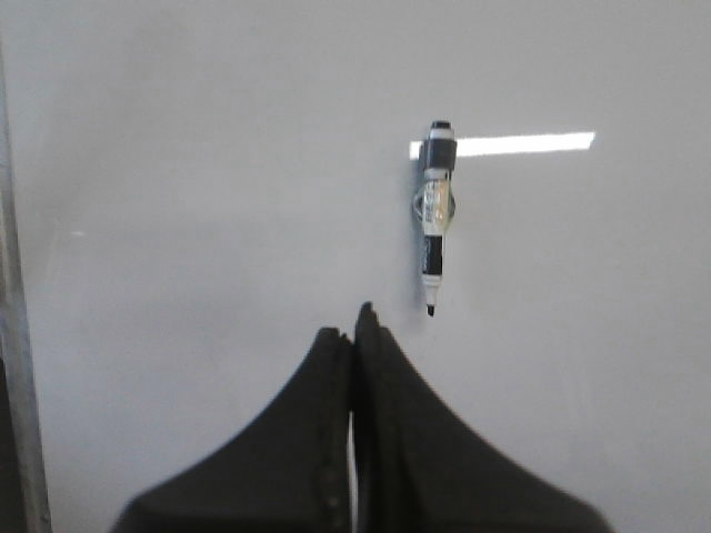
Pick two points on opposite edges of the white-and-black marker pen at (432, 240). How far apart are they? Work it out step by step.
Real size ≈ 14.0 cm
Opposite edges: (428, 314), (439, 121)
Size in the image = sqrt((439 - 428)^2 + (314 - 121)^2) = 193 px
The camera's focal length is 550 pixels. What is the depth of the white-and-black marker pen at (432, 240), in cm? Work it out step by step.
Depth = focal length * real size / size in the image = 550 * 14.0 / 193 = 39.9 cm
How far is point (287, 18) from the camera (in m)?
0.401
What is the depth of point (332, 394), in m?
0.084
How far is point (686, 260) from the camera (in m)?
0.401
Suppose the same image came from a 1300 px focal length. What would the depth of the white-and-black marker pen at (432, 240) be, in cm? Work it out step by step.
Depth = focal length * real size / size in the image = 1300 * 14.0 / 193 = 94.3 cm
